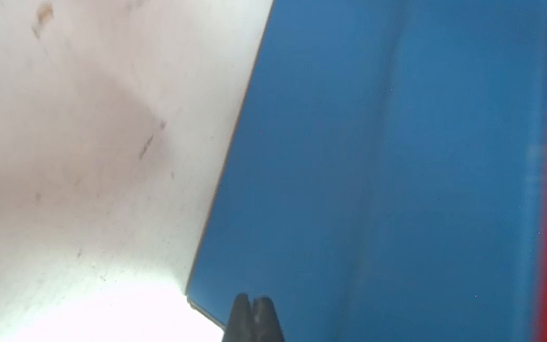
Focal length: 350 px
### I'd like the distance from the camera to the surface at (167, 43). In inches, please.
Around 5.5 inches.

### Give me the range from the camera to the surface at (54, 248). In inches, please.
Around 4.7 inches.

### So is the surface at (85, 30) further from the camera than 7 inches, would you say? Write 1 for yes and 0 for no.
0

### depth from camera for the surface at (47, 93)
In inches, please.
Around 4.3 inches.

### What is the Euclidean distance between the surface at (167, 43) and the surface at (85, 30)? In inches, please.
Around 1.3 inches.

### How far does the camera sit from the surface at (136, 96)? In inches, please.
Around 5.2 inches.

